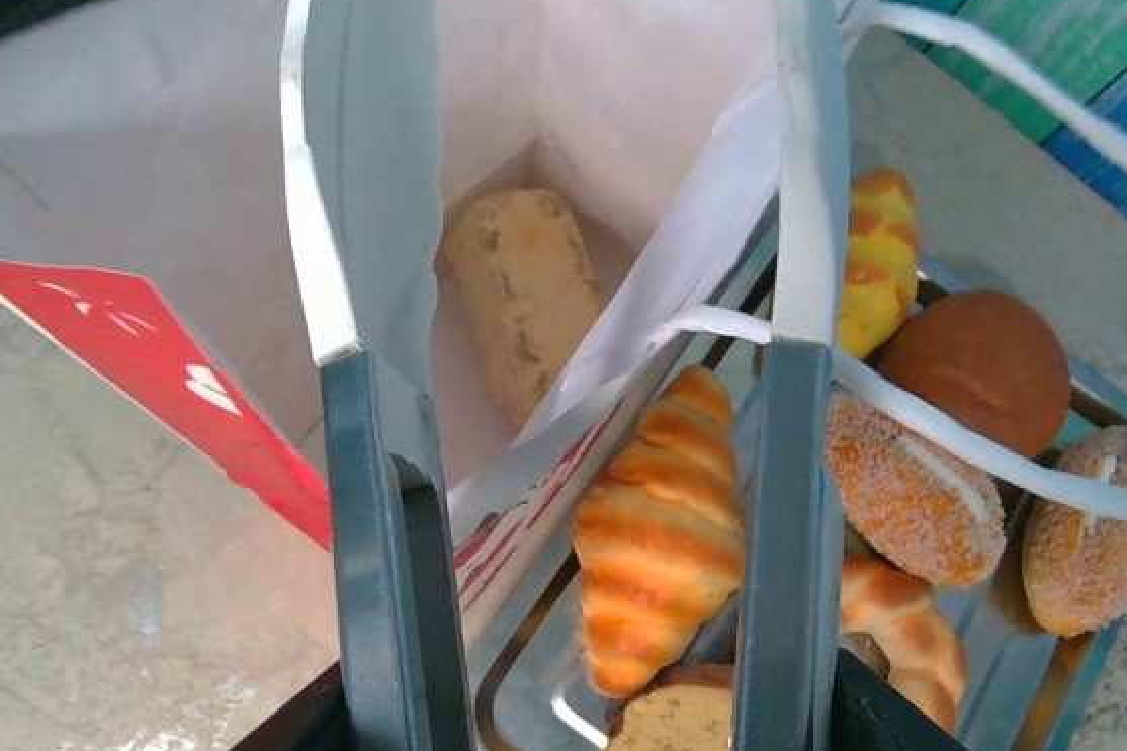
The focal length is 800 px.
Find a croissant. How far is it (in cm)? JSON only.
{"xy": [656, 523], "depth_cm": 33.4}
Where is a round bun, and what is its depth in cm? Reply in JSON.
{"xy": [980, 357], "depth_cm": 38.1}
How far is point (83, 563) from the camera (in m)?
0.35
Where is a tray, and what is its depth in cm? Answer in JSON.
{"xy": [539, 721], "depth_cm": 35.5}
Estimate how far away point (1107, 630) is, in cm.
39.7
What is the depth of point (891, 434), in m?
0.36
